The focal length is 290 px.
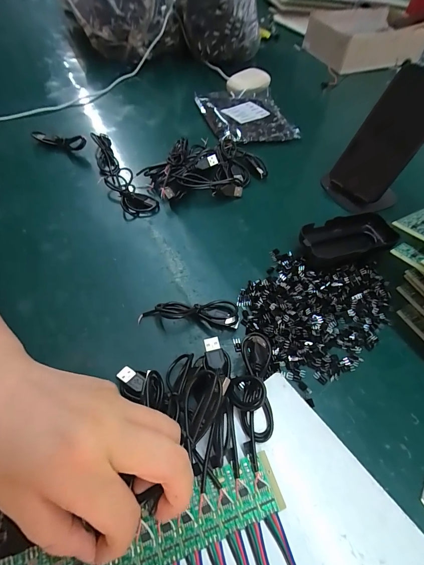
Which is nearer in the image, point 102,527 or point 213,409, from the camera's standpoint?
point 102,527

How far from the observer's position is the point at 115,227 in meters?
0.357

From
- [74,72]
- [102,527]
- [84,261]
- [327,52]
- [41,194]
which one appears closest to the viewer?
[102,527]

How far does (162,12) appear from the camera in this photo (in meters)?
0.584

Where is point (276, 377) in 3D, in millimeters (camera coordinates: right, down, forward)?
(50, 73, 226)

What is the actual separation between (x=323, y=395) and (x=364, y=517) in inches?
3.45

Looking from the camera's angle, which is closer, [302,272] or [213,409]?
[213,409]

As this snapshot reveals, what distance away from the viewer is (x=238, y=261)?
1.080ft

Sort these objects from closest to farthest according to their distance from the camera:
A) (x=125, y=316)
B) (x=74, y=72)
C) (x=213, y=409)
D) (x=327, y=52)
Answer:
(x=213, y=409), (x=125, y=316), (x=74, y=72), (x=327, y=52)

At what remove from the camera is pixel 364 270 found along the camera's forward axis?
32.4cm

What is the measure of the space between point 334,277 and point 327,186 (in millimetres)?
170

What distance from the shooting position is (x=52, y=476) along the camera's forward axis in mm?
127

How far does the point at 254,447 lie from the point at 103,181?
0.348m

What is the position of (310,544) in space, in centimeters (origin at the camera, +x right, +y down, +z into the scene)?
(5.7, 15.2, 17.1)

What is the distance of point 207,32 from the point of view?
59.7cm

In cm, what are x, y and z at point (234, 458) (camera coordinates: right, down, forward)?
(1.4, 11.4, 19.1)

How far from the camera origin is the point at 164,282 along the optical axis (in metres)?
0.313

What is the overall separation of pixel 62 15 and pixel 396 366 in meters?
0.923

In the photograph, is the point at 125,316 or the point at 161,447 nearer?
the point at 161,447

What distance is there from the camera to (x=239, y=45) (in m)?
0.638

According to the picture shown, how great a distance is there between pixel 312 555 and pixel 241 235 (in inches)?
11.28

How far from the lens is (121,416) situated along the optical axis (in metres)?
0.154

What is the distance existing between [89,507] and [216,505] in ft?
0.264
